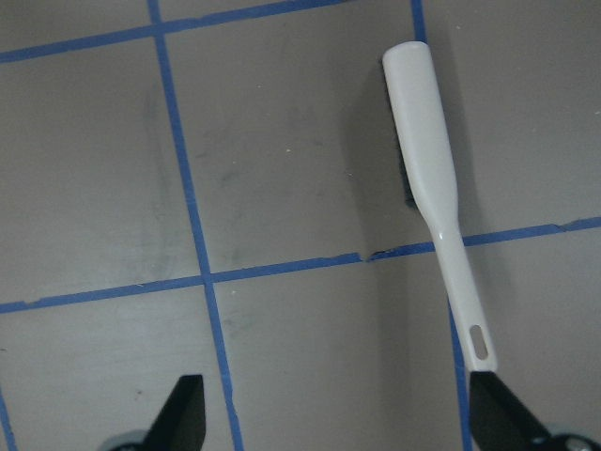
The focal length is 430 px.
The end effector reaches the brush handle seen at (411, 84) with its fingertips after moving 0.076 m right, 0.155 m up and 0.205 m forward.
